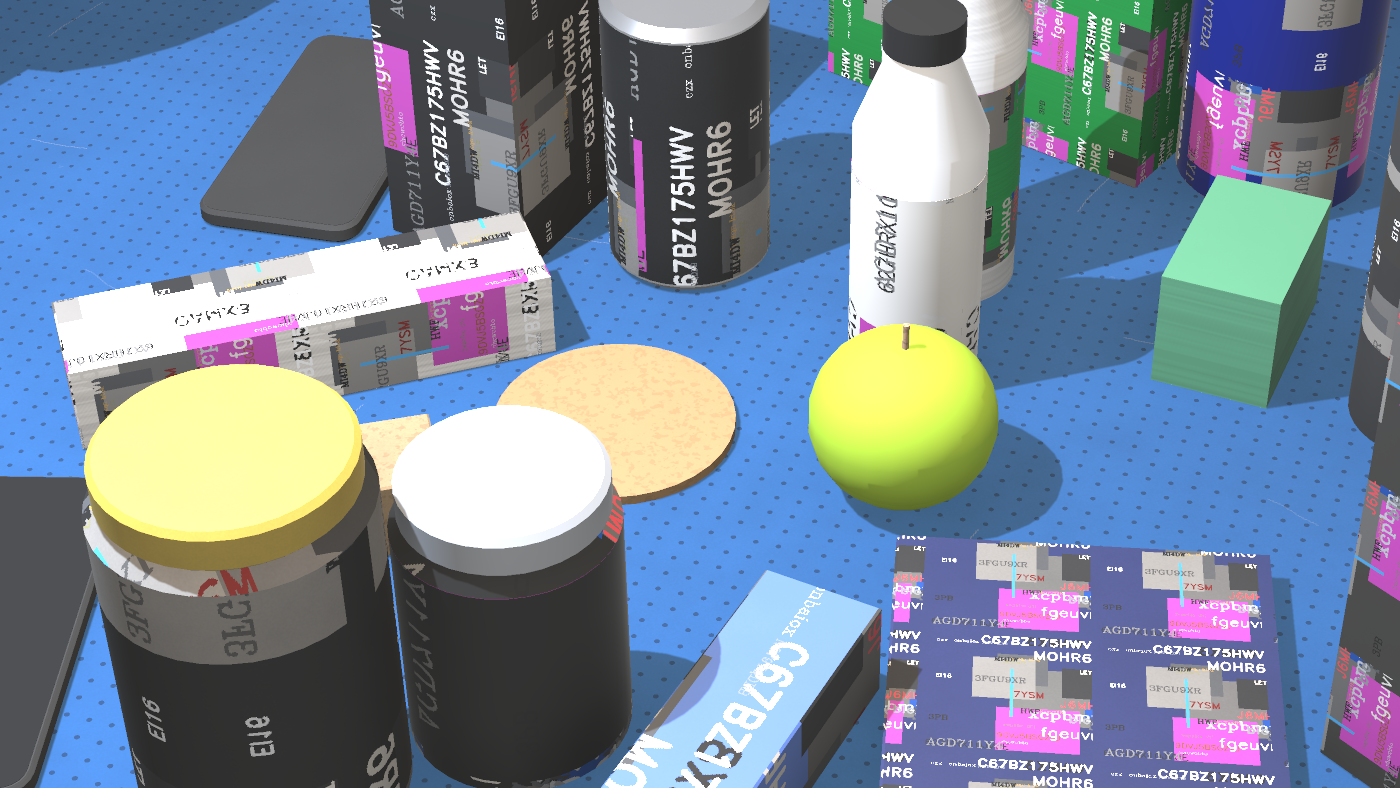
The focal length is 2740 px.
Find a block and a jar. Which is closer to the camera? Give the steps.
Block: pixel (1240, 290), depth ≈ 101.8 cm
Jar: pixel (246, 585), depth ≈ 78.5 cm
Compare the depths: 78.5 < 101.8
Closer to the camera: jar
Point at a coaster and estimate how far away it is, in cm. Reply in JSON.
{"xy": [637, 412], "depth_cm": 104.0}
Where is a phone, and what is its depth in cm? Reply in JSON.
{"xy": [309, 151], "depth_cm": 117.7}
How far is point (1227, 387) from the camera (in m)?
1.04
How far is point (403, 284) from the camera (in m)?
1.05
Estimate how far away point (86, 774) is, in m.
0.90
